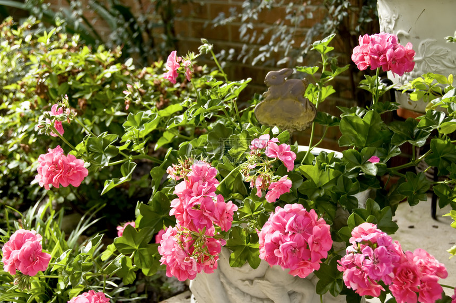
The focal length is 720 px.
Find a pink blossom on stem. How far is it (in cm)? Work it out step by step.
Location: (369, 260)
Edge pixels: (361, 295), (376, 225)
Size in pixels = √((376 − 361)² + (295 − 225)²) = 72 px
Actual size ≈ 9.0 cm
Distance from the camera = focal length × actual size / size in pixels = 720 × 9.0 / 72 = 90.0 cm
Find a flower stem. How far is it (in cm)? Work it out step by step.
Location: (376, 87)
Edge pixels: (375, 103), (378, 67)
Size in pixels = √((378 − 375)² + (103 − 67)²) = 36 px
Actual size ≈ 6.0 cm
Distance from the camera = focal length × actual size / size in pixels = 720 × 6.0 / 36 = 120.0 cm
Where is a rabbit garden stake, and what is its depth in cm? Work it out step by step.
Location: (285, 102)
Edge pixels: (271, 71), (297, 130)
Size in pixels = √((297 − 271)² + (130 − 71)²) = 64 px
Actual size ≈ 10.6 cm
Distance from the camera = focal length × actual size / size in pixels = 720 × 10.6 / 64 = 119.2 cm
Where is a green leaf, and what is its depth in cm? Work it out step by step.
Location: (362, 130)
Edge pixels: (340, 131), (387, 131)
Size in pixels = 387 − 340 = 47 px
Actual size ≈ 7.3 cm
Distance from the camera = focal length × actual size / size in pixels = 720 × 7.3 / 47 = 111.8 cm
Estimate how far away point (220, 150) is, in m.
1.180
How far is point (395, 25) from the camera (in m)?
1.363
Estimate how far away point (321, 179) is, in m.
1.092
